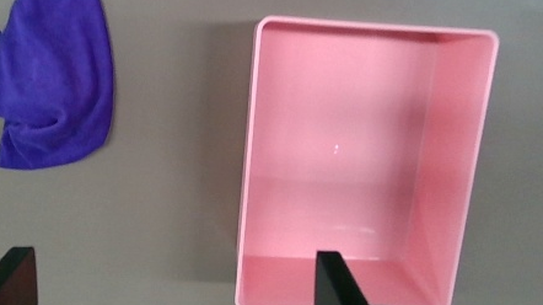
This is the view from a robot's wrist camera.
[INFO] lateral correction for the cloth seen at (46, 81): left
[INFO] the cloth vertical misalignment, end effector frame (meters): up: 0.021
[INFO] gripper advance to level with the cloth (meters): 0.384
